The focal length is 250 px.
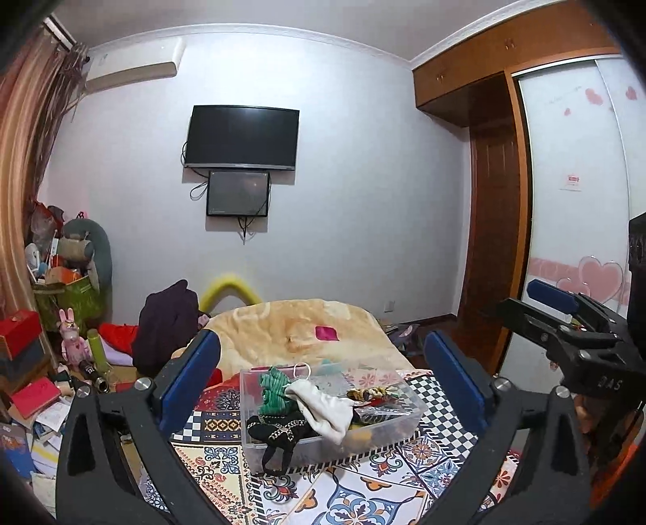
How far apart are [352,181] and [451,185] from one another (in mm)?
1083

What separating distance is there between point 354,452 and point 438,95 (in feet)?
7.358

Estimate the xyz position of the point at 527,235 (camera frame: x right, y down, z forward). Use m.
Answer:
(1.140, -0.142, 1.037)

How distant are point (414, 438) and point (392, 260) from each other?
1.758m

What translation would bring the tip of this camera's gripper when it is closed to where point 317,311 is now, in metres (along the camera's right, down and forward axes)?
(-0.026, 0.166, 0.842)

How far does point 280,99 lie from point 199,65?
0.713 meters

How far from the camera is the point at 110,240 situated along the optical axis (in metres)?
1.237

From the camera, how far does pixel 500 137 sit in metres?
1.638

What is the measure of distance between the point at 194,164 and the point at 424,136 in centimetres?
187.9

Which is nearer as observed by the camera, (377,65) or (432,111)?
(377,65)

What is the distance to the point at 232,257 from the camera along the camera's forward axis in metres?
1.572

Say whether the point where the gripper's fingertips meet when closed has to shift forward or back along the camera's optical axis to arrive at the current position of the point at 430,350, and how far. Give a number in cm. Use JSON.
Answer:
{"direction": "back", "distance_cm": 2.5}

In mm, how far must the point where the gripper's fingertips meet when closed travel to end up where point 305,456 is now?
249

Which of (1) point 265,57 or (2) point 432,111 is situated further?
(2) point 432,111

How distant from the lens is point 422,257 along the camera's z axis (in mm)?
2090

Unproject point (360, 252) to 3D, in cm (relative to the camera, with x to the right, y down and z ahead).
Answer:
(28.1, -6.1, 187.4)

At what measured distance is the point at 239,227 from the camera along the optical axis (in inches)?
61.16

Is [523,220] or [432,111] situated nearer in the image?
[523,220]

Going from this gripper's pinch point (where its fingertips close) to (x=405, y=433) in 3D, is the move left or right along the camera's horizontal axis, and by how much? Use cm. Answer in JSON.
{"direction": "right", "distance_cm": 12.2}

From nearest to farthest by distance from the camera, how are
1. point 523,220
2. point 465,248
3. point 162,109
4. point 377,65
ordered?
point 523,220, point 162,109, point 377,65, point 465,248

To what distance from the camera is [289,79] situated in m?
1.456

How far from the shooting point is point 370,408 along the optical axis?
30.3 centimetres

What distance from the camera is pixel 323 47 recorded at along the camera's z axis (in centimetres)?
147.0

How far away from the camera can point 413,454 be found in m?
0.269

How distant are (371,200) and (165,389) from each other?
6.159 ft

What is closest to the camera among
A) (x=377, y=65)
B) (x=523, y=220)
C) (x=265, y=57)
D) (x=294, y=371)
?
(x=294, y=371)

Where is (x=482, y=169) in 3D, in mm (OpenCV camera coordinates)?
(1532, -882, 1918)
